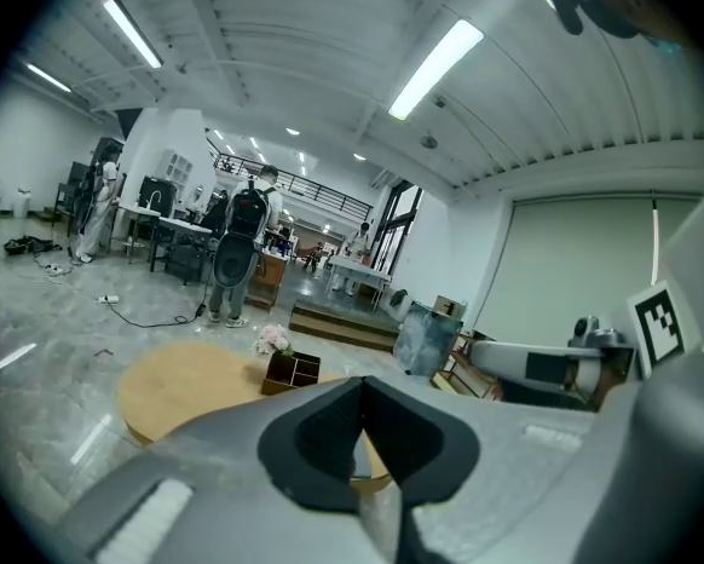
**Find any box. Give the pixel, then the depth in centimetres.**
x=290, y=368, 64 cm

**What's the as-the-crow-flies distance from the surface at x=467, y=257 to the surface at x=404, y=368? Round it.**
162 cm

